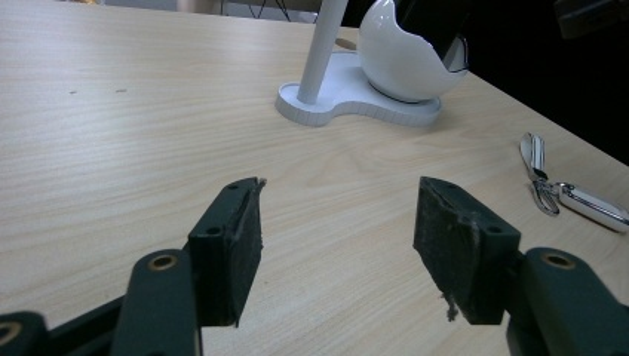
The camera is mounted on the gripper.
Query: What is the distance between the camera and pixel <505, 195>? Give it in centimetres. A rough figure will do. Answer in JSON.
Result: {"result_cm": 33}
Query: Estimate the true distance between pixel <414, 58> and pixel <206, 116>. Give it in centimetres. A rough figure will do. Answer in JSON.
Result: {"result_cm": 21}
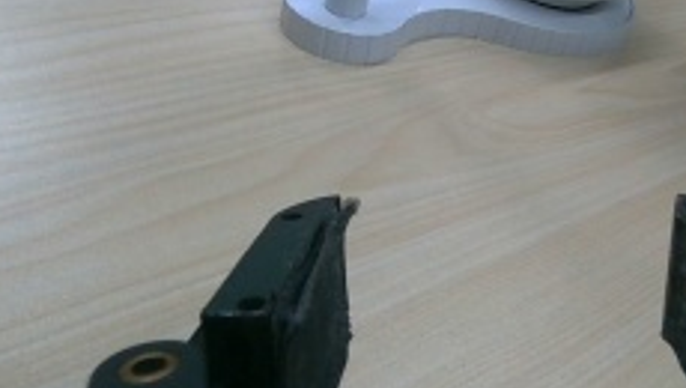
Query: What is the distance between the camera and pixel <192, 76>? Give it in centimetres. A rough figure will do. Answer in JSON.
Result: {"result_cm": 28}
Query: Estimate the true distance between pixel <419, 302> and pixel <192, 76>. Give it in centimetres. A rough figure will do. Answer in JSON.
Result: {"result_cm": 14}
